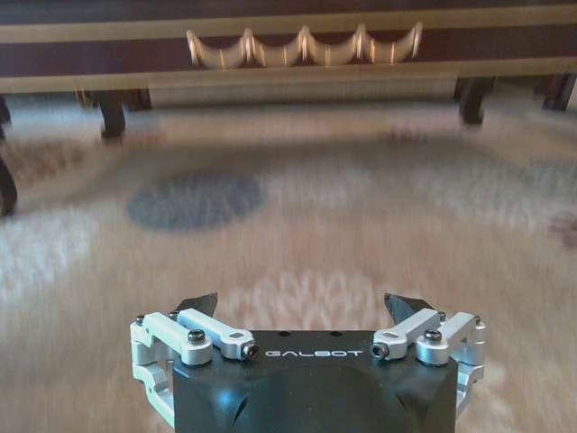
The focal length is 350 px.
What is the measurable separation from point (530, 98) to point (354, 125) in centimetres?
116.6

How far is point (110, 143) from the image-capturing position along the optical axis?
143.9cm

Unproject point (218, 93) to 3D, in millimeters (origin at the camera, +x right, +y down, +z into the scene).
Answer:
(-354, -681, 1913)

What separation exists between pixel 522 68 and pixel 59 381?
987mm

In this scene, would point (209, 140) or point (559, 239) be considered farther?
point (209, 140)

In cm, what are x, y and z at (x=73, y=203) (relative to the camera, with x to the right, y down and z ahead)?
(-56.9, -4.2, 94.9)

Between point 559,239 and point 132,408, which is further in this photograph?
point 559,239

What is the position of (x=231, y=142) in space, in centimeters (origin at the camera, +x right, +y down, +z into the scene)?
(-20.7, -29.8, 138.8)

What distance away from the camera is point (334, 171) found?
3.570 feet

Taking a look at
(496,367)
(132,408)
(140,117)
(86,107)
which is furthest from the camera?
(86,107)

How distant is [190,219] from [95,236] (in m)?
0.213

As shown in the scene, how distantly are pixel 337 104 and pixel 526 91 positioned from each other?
1.178m

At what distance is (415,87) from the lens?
1.888 m

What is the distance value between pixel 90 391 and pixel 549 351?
2.012 feet

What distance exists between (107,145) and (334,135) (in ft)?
2.995

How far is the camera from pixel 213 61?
0.706 meters

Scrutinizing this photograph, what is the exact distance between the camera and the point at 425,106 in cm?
185.9

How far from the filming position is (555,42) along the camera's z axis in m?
0.702

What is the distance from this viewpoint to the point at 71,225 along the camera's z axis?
841 mm

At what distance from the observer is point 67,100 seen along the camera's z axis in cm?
232.5

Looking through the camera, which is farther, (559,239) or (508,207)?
(508,207)

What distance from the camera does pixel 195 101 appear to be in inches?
76.64

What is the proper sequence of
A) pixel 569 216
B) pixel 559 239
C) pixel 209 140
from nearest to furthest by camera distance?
pixel 559 239
pixel 569 216
pixel 209 140
